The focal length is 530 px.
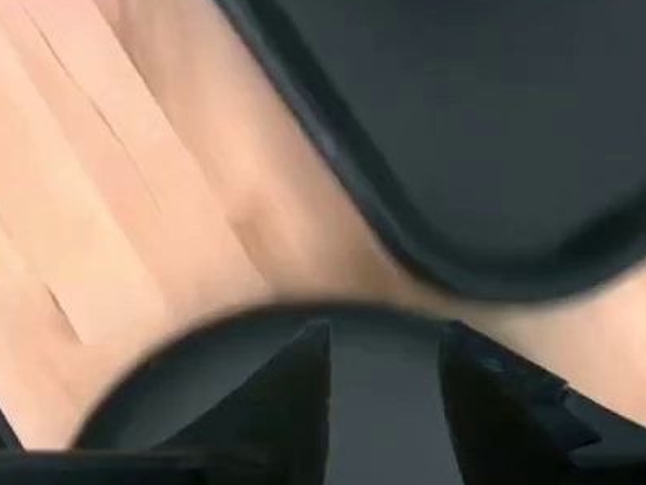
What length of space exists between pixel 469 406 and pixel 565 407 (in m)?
0.02

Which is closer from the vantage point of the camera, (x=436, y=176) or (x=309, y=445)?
(x=309, y=445)

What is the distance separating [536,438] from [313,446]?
0.100 ft

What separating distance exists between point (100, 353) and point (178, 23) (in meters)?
0.15

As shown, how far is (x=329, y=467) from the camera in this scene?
0.791 ft

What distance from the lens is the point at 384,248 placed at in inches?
8.20

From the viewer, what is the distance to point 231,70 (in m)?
0.23

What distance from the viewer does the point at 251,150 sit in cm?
23.1

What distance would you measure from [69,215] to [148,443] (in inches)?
4.33

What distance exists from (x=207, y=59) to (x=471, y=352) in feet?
0.62

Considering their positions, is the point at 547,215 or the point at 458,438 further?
the point at 547,215

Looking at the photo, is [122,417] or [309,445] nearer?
[309,445]

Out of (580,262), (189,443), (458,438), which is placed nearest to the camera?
(189,443)

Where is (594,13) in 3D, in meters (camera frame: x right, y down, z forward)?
(0.111, -0.093, 0.210)

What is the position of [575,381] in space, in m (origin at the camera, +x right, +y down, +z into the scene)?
(0.112, 0.062, 0.228)

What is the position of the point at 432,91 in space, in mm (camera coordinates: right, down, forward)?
(46, -63, 220)

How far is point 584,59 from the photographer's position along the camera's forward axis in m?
0.21

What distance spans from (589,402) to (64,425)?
0.834 feet

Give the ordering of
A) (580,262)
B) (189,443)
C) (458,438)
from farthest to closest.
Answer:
(580,262) → (458,438) → (189,443)

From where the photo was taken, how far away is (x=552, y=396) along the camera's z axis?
71 mm

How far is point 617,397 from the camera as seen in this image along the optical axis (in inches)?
8.93

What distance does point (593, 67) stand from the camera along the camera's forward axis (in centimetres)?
21.3

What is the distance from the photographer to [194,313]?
0.795 ft
